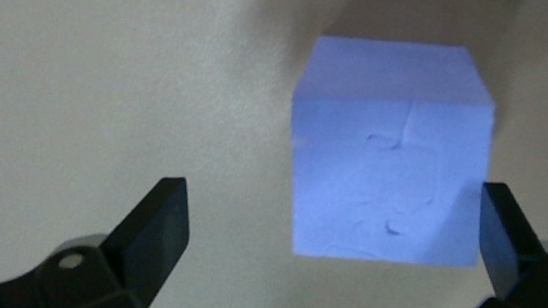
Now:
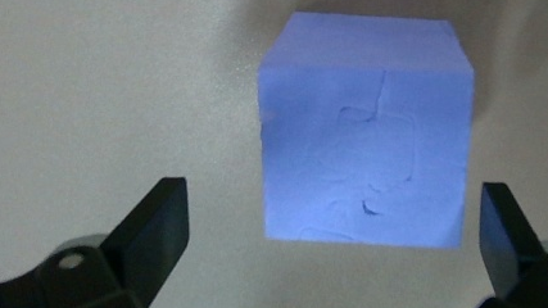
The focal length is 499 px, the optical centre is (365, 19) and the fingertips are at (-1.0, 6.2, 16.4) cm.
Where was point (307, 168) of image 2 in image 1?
[335, 190]
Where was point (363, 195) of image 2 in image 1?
[387, 216]
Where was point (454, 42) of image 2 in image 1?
[473, 72]
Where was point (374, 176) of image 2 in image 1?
[397, 199]
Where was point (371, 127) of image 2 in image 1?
[396, 154]
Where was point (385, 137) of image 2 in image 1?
[409, 164]
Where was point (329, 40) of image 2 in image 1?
[354, 67]
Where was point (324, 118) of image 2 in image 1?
[352, 144]
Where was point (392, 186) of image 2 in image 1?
[414, 209]
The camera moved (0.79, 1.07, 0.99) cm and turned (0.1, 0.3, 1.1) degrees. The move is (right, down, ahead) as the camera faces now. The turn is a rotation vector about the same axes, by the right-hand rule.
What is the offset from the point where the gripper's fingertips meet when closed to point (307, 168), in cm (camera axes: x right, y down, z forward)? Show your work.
Match in image 1: (335, 190)
Lens distortion: small
With the camera's turn undone = (335, 190) rotated by (-0.1, -0.3, -1.1) degrees = (336, 192)
Shift in x = 336 - 307 = 29 px
Pixels from centre = 336 - 365 = -29 px
Depth = (focal length · move right - pixels from centre · move ahead) / shift = (499 · 0.79 - (-29) · 0.99) / 29 = (394.21 - (-28.71)) / 29 = 422.92 / 29 = 14.6 cm
Right of the camera = (x - centre x) · depth / focal length = (307 - 365) · 14.6 / 499 = -1.7 cm
Down from the camera = (y - centre y) · depth / focal length = (168 - 19) · 14.6 / 499 = 4.4 cm
Offset = (right, down, depth) - fingertips = (-1.7, 4.4, 14.6) - (-1.0, 6.2, 16.4) = (-0.7, -1.8, -1.8) cm
Would the fingertips close on that exact spot? no
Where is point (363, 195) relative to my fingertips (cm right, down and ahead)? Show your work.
Match in image 1: (387, 216)
Lens distortion: small
With the camera's turn undone = (387, 216) rotated by (-0.1, -0.3, -1.1) degrees = (388, 217)
Shift in x = 388 - 363 = 25 px
Pixels from centre = 388 - 365 = 23 px
Depth = (focal length · move right - pixels from centre · move ahead) / shift = (499 · 0.79 - 23 · 0.99) / 25 = (394.21 - 22.77) / 25 = 371.44 / 25 = 14.9 cm
Right of the camera = (x - centre x) · depth / focal length = (363 - 365) · 14.9 / 499 = -0.1 cm
Down from the camera = (y - centre y) · depth / focal length = (195 - 19) · 14.9 / 499 = 5.3 cm
Offset = (right, down, depth) - fingertips = (-0.1, 5.3, 14.9) - (-1.0, 6.2, 16.4) = (0.9, -0.9, -1.5) cm
Would the fingertips close on that exact spot? maybe
